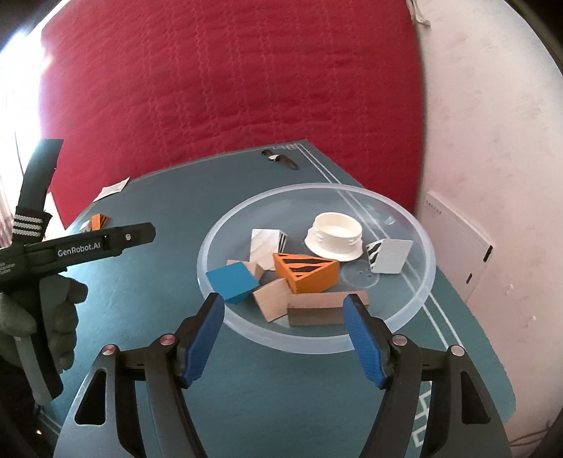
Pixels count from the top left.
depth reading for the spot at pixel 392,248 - 6.9 inches
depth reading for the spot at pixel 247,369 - 5.5 inches
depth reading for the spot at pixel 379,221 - 9.9 inches
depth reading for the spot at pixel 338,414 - 4.2 inches
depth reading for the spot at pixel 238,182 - 16.7 inches
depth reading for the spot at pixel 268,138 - 25.5 inches
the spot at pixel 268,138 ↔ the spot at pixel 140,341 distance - 25.7 inches
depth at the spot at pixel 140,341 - 6.2 inches
